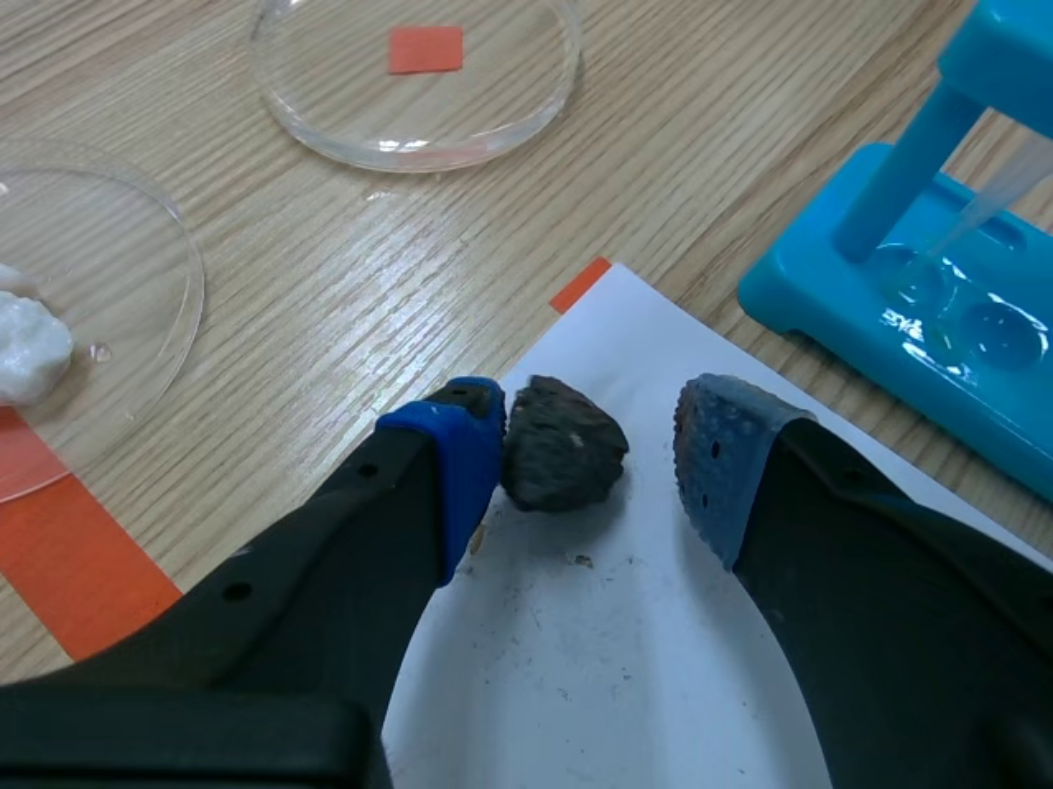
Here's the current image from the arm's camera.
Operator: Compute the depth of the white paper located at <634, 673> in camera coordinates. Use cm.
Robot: I'd estimate 11.8 centimeters.
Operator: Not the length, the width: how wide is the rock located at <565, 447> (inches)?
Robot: About 1.0 inches, judging by the image.
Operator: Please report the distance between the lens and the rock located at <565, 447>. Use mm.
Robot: It's 132 millimeters away.
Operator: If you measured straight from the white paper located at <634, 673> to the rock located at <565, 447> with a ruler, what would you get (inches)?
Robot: Close to 1.7 inches.
